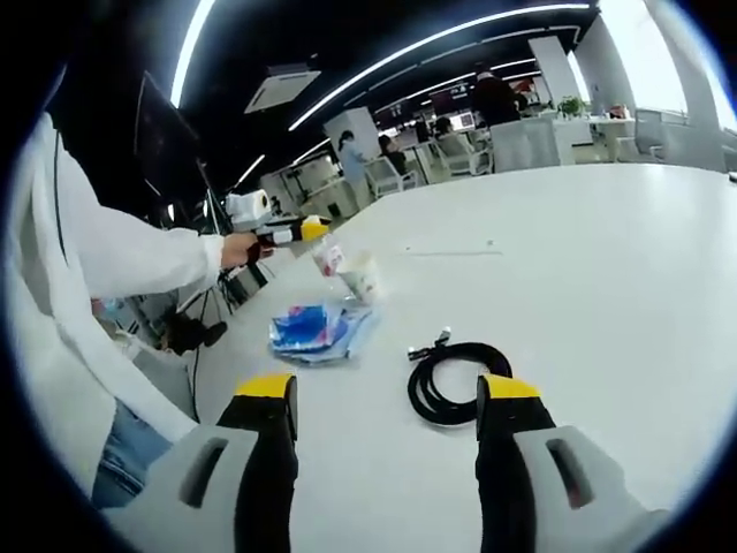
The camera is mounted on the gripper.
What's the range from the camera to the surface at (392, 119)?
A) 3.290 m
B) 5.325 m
A
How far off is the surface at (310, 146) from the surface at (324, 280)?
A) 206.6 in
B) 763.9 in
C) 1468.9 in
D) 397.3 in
A
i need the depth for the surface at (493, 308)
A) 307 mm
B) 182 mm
A
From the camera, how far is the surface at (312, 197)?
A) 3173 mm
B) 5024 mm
B
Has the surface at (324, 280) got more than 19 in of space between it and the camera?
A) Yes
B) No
A
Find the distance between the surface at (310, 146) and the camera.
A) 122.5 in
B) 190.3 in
B
